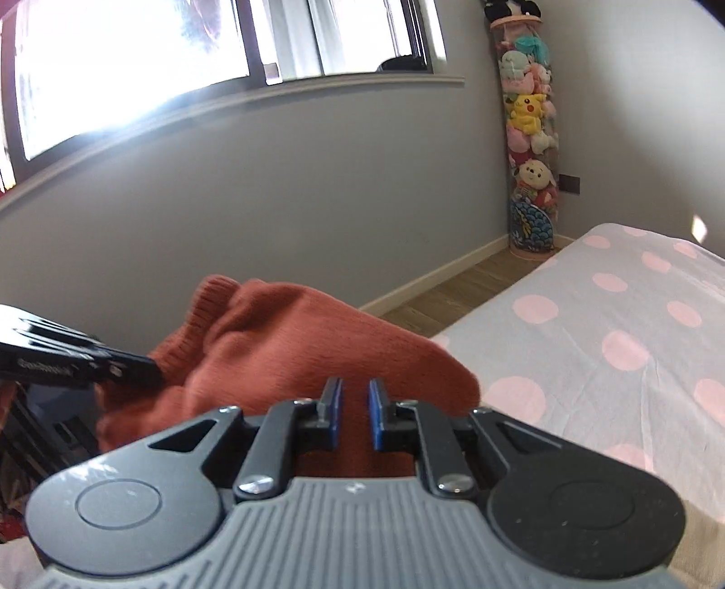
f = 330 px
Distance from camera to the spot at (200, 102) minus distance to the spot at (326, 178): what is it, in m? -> about -0.25 m
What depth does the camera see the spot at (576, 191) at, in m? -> about 1.38 m
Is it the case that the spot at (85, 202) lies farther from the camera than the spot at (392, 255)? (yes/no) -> no
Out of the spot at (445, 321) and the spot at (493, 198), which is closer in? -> the spot at (445, 321)
